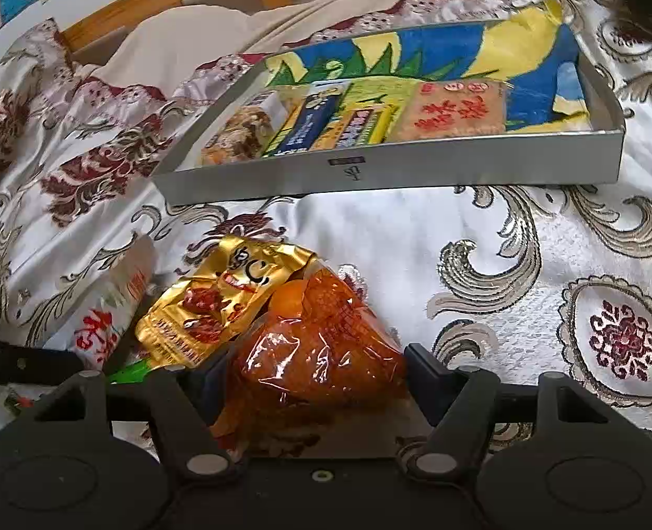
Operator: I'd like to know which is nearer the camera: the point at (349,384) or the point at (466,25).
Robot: the point at (349,384)
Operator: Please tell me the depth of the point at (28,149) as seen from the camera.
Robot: approx. 43 centimeters
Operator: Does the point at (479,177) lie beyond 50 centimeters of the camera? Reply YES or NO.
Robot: NO
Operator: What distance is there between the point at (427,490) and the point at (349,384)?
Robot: approx. 7 centimeters
